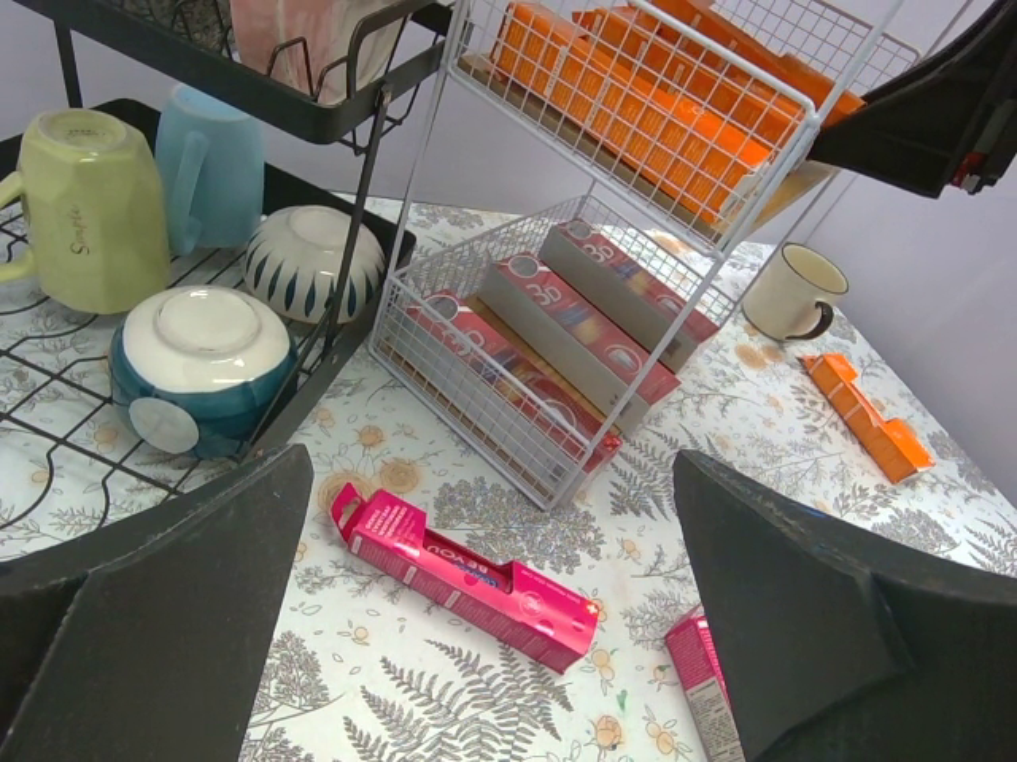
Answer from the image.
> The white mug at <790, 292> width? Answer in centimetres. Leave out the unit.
10
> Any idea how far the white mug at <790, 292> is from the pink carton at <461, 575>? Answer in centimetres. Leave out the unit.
54
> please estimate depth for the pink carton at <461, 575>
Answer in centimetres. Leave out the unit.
37
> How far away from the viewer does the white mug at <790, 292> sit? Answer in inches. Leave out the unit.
28
